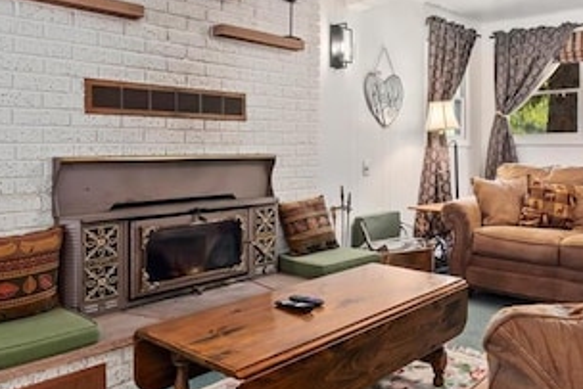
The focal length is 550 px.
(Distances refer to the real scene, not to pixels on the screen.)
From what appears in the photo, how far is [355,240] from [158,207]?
1.80 m

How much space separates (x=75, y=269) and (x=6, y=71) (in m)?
0.98

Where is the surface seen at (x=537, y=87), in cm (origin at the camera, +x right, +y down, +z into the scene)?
(250, -109, 520)

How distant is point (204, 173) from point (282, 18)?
4.15ft

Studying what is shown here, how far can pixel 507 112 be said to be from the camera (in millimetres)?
5428

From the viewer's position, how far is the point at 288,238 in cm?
380

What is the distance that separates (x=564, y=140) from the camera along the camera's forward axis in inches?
202

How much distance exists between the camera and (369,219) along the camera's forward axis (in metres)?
4.49

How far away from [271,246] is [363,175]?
127 centimetres

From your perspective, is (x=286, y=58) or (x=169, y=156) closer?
(x=169, y=156)

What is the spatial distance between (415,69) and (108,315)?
3.36 meters

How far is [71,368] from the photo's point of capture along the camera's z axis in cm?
248

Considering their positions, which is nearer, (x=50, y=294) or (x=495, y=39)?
(x=50, y=294)

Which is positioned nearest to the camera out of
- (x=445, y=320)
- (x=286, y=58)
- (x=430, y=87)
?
(x=445, y=320)

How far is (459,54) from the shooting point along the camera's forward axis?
5307 millimetres

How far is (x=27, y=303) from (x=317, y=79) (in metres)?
2.36

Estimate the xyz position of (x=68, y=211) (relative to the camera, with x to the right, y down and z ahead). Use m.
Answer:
(-1.09, 0.07, 2.97)

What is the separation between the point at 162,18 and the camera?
3262 mm

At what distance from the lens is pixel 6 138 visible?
9.11 feet

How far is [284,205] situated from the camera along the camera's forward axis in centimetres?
380

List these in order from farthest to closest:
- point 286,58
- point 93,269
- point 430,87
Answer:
point 430,87 → point 286,58 → point 93,269

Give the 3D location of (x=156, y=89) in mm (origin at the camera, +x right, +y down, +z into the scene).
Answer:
(-747, -612, 3244)
